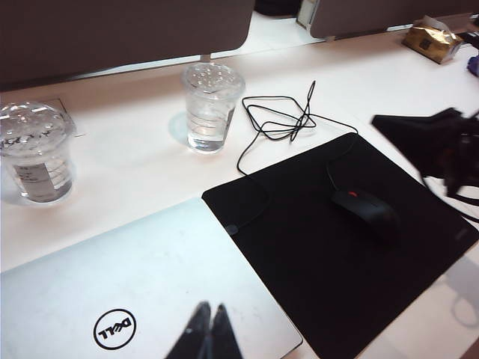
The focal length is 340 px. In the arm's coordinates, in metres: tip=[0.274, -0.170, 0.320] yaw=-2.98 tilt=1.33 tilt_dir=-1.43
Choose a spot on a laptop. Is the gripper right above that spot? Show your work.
Laptop: pixel (117, 295)
Going straight down, the gripper lands: below the image
Error right in the image ≈ -0.097 m
Error up in the image ≈ 0.138 m
Image right, in the arm's axes = (cos(yaw), sin(yaw)) = (cos(-2.98), sin(-2.98)) = (-0.987, -0.161)
Image up, in the arm's axes = (-sin(yaw), cos(yaw)) = (0.161, -0.987)
Move = error right × image right + error up × image up = -0.097 × (-0.987, -0.161) + 0.138 × (0.161, -0.987) = (0.118, -0.121) m
New position = tip + move = (0.274, -0.170) + (0.118, -0.121) = (0.392, -0.291) m
Length of the move = √(0.118² + (-0.121)²) = 0.169 m
Lined up (within 0.02 m)? 0.169 ≥ 0.02, so no
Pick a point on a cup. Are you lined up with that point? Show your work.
Cup: pixel (213, 85)
Going straight down, the gripper lands: below the image
Error right in the image ≈ -0.026 m
Error up in the image ≈ 0.415 m
Image right, in the arm's axes = (cos(yaw), sin(yaw)) = (cos(-2.98), sin(-2.98)) = (-0.987, -0.161)
Image up, in the arm's axes = (-sin(yaw), cos(yaw)) = (0.161, -0.987)
Move = error right × image right + error up × image up = -0.026 × (-0.987, -0.161) + 0.415 × (0.161, -0.987) = (0.092, -0.405) m
New position = tip + move = (0.274, -0.170) + (0.092, -0.405) = (0.366, -0.575) m
Length of the move = √(0.092² + (-0.405)²) = 0.415 m
Lined up (within 0.02 m)? 0.415 ≥ 0.02, so no
